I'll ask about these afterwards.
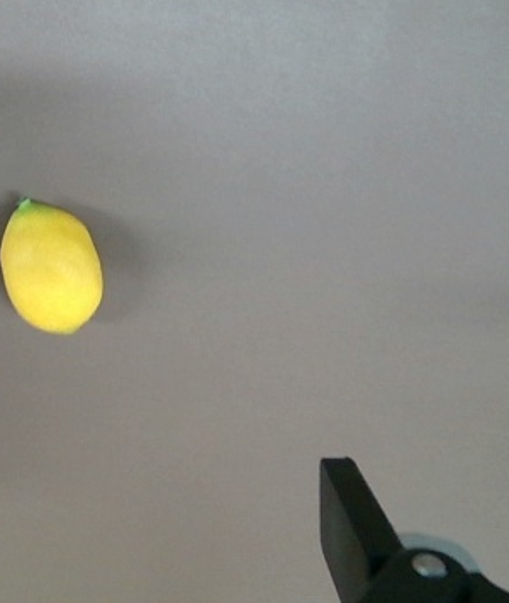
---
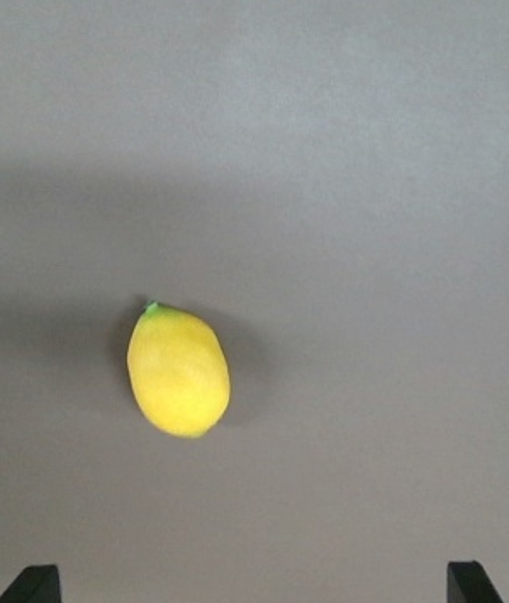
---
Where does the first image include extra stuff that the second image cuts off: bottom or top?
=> bottom
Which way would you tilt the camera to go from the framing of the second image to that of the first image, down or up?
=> down
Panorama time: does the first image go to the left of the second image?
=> no
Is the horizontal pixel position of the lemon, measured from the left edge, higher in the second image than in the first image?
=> yes
